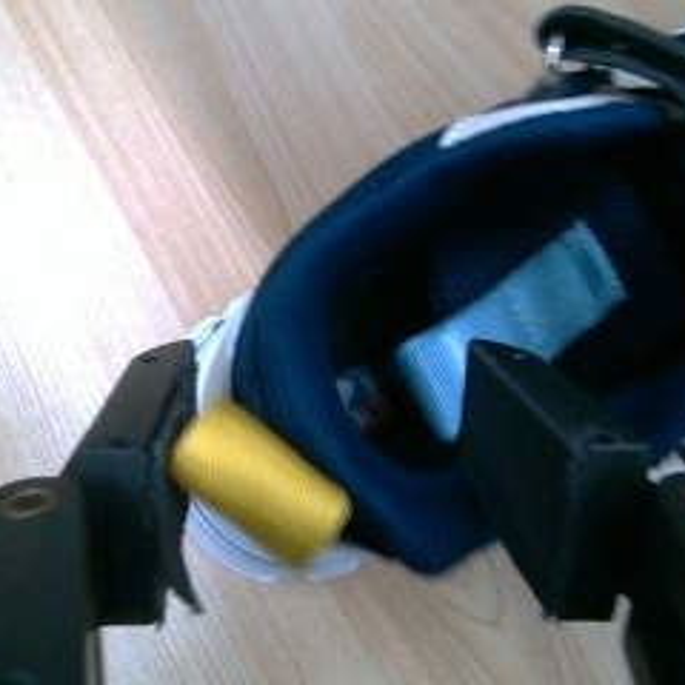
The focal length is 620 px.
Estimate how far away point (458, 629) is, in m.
0.175
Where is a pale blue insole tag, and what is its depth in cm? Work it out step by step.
Pixel: (557, 292)
Opposite edges: (417, 398), (610, 265)
Apparent size = √((610 - 417)² + (398 - 265)²) = 234 px
Physical size ≈ 5.1 cm
Depth = focal length × physical size / apparent size = 620 × 5.1 / 234 = 13.5 cm
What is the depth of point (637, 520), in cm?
7.1
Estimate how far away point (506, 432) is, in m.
0.085
